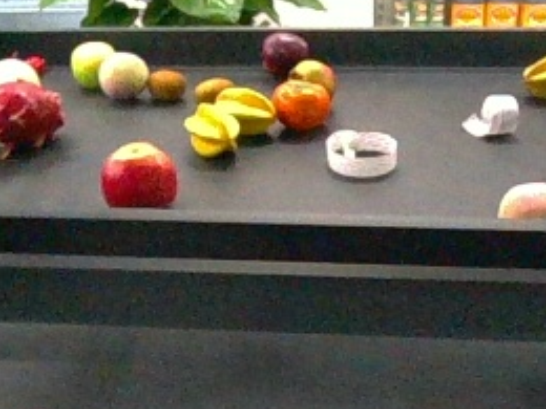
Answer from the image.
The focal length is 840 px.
From the camera, how far is the surface at x=7, y=91? Answer in a sentence. -> The z-distance from the camera to the surface at x=7, y=91 is 126.1cm.
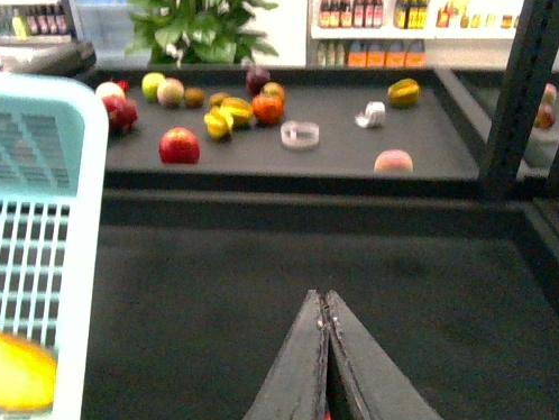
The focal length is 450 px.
From the camera, how far is the surface at x=60, y=151? Answer in a sentence. -> The z-distance from the camera to the surface at x=60, y=151 is 40.7cm.
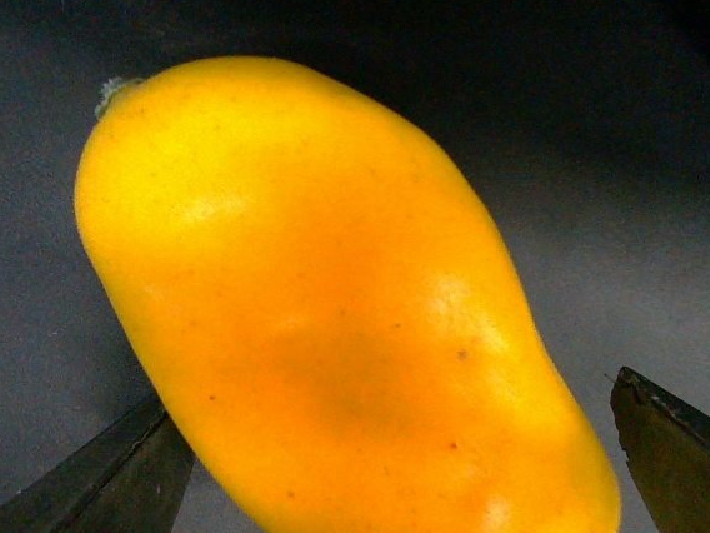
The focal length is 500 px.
From the camera, how far is the surface at x=419, y=375? Answer in a sentence. -> The z-distance from the camera to the surface at x=419, y=375 is 6.9cm.
